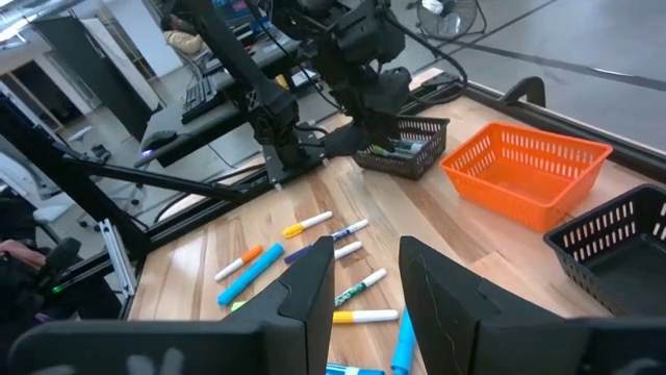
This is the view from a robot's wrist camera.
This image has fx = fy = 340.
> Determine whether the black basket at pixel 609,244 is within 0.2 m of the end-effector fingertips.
Nope
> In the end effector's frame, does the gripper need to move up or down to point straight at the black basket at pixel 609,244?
Down
